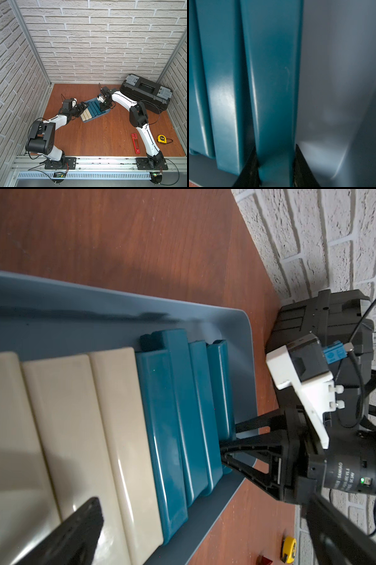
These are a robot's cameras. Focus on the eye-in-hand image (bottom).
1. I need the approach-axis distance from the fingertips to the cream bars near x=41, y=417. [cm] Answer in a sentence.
Only counting the approach direction, the cream bars near x=41, y=417 is forward of the fingertip plane by 1.1 centimeters.
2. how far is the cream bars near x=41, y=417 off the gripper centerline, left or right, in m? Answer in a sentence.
The TCP must translate sideways to align with the cream bars near x=41, y=417, by 0.071 meters left.
